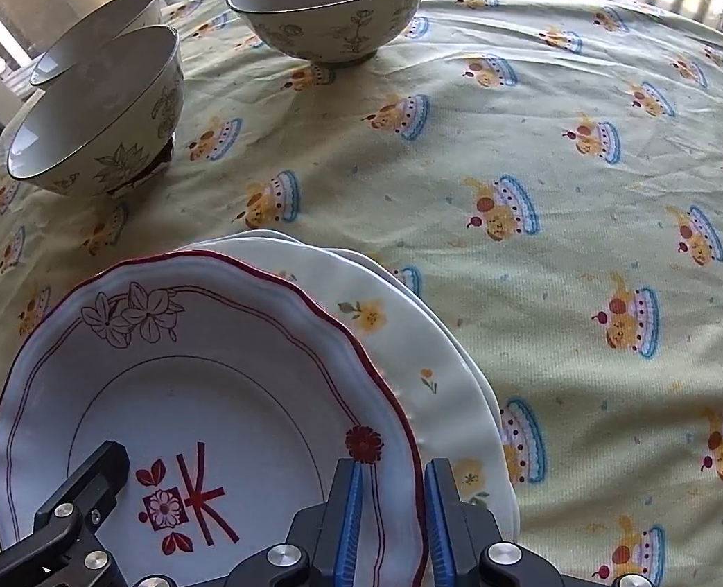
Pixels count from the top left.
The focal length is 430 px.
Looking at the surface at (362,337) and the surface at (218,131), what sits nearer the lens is the surface at (362,337).
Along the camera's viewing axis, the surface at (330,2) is 255 mm out.
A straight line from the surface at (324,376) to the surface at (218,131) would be 205 mm long.
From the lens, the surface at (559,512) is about 142 mm away.
